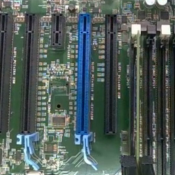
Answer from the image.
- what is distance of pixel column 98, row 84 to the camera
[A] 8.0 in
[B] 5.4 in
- A
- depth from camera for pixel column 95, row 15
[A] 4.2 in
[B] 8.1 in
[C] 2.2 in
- B
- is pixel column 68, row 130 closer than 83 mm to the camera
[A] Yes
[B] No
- B
